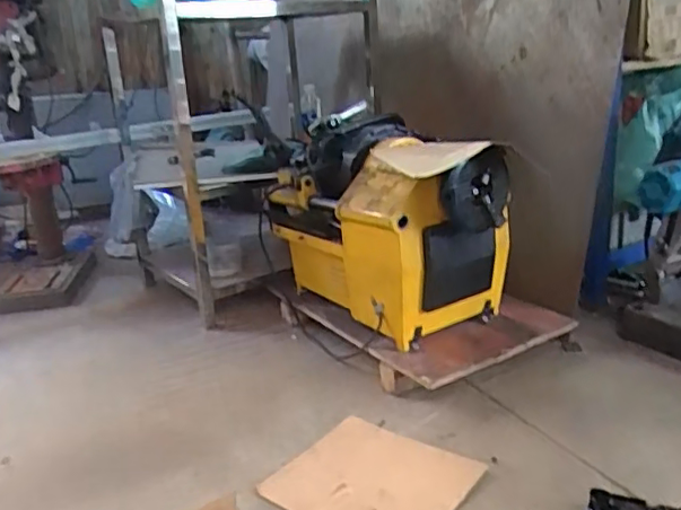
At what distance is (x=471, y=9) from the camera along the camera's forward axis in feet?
5.536

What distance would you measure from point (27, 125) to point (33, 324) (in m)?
0.642

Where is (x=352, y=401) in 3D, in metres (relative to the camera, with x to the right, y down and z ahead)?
(0.025, 0.295, 1.321)

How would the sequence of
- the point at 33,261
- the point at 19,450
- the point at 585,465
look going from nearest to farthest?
the point at 585,465 < the point at 19,450 < the point at 33,261

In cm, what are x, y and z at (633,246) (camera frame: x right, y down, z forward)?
(76.6, -2.2, 169.3)

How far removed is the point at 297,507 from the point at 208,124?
1.502 m

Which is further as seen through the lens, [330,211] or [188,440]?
[330,211]

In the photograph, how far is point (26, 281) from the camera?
80.91 inches

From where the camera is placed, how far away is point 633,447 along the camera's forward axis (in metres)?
1.142

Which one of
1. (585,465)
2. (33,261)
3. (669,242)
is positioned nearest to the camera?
(585,465)

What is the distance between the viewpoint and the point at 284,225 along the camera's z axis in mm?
1659

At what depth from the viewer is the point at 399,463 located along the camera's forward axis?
114.2cm

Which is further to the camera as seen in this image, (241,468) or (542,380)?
(542,380)

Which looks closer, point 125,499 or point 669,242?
point 125,499

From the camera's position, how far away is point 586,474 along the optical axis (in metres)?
1.051

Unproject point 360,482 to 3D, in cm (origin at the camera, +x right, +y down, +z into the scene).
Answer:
(3.4, 38.1, 109.3)

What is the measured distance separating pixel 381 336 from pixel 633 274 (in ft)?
2.659

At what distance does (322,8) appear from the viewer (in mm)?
1968

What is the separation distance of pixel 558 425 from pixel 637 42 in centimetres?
90.1

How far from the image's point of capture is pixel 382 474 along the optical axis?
3.647ft

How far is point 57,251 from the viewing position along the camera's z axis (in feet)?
8.512

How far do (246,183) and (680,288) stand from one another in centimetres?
110.8

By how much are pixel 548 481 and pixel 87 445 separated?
83.5 cm
